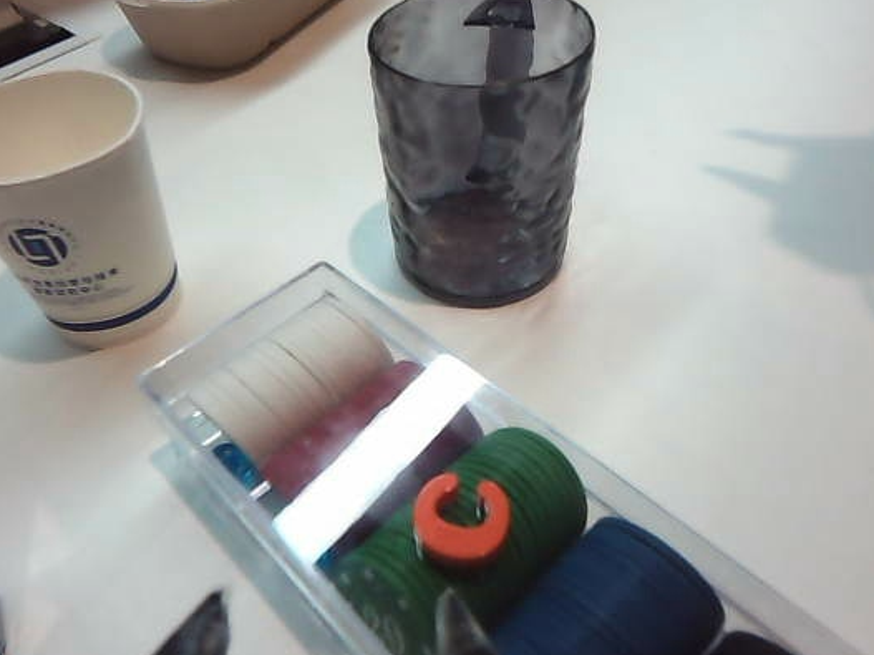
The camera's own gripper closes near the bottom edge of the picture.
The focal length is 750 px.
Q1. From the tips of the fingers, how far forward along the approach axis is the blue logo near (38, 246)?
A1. around 16.7 cm

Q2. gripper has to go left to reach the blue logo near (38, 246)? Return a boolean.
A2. true

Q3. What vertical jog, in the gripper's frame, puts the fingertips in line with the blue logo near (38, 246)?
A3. down 2.0 cm

